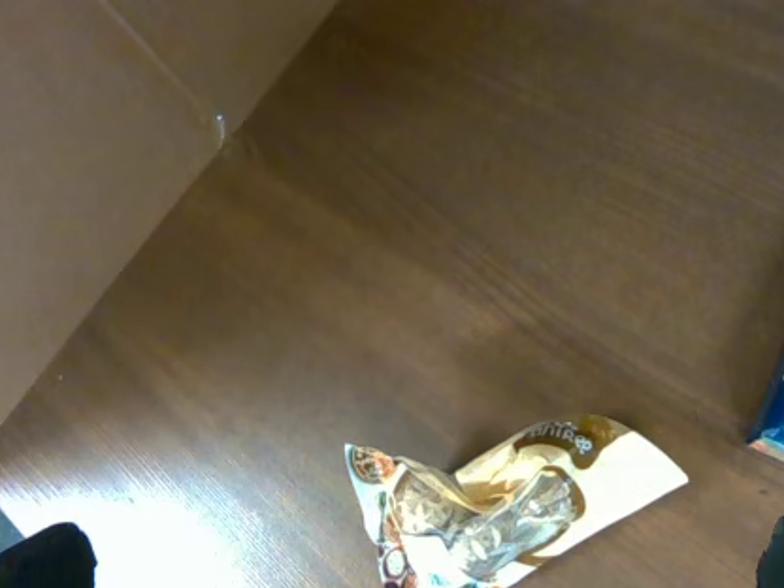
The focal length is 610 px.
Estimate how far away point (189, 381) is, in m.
0.525
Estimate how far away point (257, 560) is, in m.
0.465
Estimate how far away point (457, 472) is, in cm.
45.0
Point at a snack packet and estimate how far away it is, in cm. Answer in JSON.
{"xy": [464, 528], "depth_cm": 39.2}
